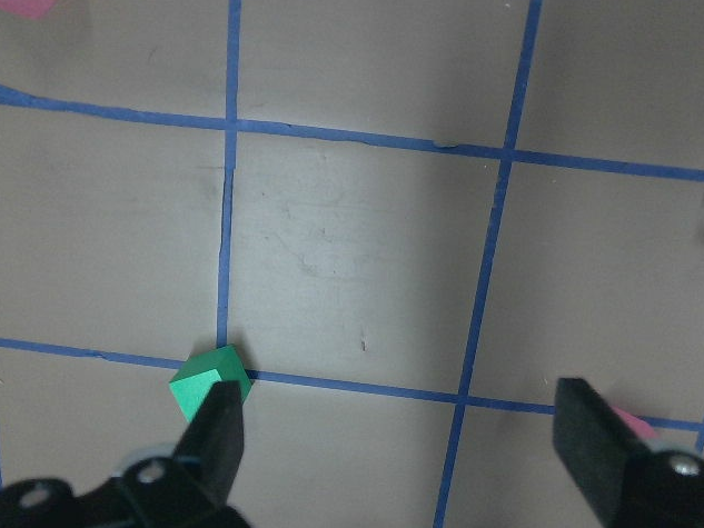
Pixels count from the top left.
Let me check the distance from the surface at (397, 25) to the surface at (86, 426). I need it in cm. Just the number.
49.3
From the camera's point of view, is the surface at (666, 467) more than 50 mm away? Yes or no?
yes
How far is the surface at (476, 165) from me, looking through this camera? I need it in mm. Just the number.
445
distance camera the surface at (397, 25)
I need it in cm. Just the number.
41.9
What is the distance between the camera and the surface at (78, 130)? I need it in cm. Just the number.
45.8
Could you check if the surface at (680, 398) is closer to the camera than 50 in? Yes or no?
yes
